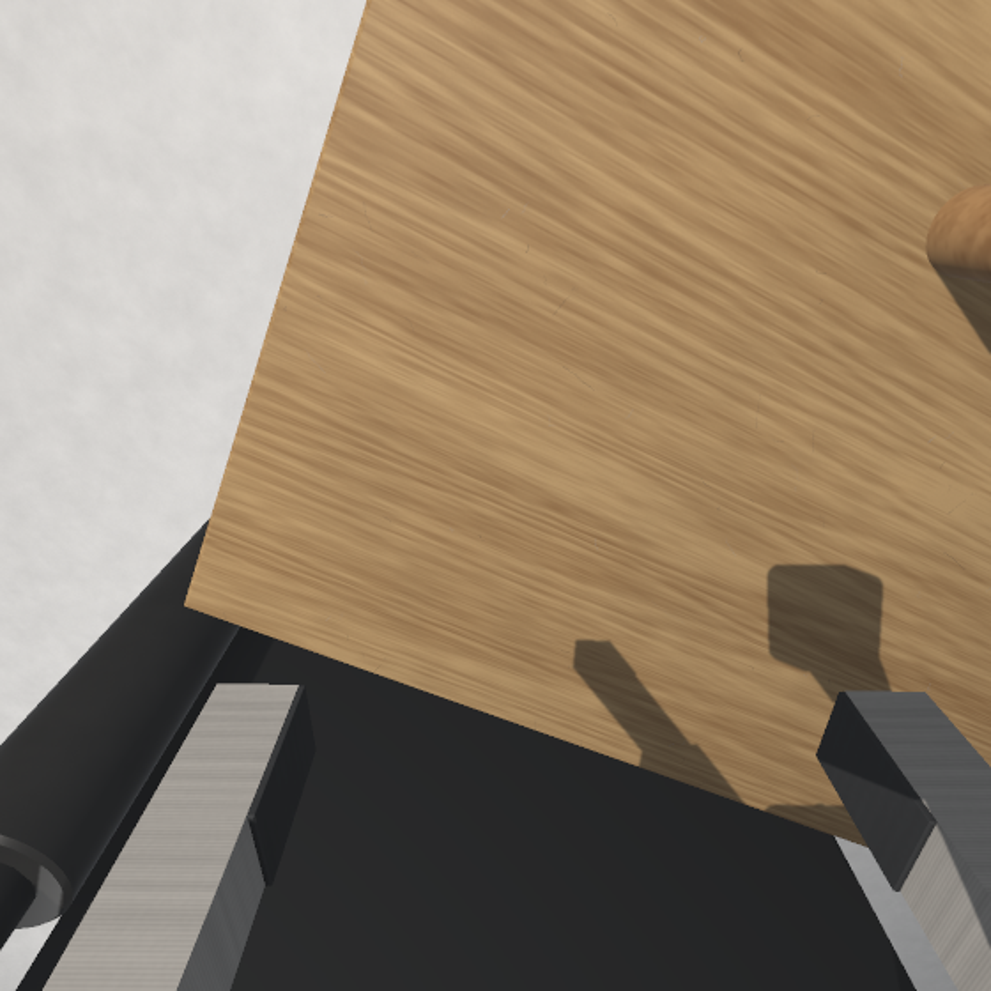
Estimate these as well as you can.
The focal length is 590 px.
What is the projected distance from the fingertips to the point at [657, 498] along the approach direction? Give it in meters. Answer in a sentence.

Along the gripper's pointing direction, the point at [657, 498] lies ahead of the fingertips by 0.149 m.

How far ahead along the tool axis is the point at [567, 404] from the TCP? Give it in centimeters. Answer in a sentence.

Counting only the direction the gripper points, the point at [567, 404] is ahead of the jaw tips by 15.0 cm.

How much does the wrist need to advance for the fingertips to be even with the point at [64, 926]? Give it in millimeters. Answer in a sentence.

Only counting the approach direction, the point at [64, 926] is forward of the fingertip plane by 125 mm.

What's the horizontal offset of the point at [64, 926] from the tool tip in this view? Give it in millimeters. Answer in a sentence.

The lateral shift required before the jaws line up with the point at [64, 926] is 263 mm to the left.

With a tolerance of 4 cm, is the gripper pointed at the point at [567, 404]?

Yes

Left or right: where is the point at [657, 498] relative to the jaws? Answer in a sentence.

With the gripper as reference, the point at [657, 498] sits to the right.

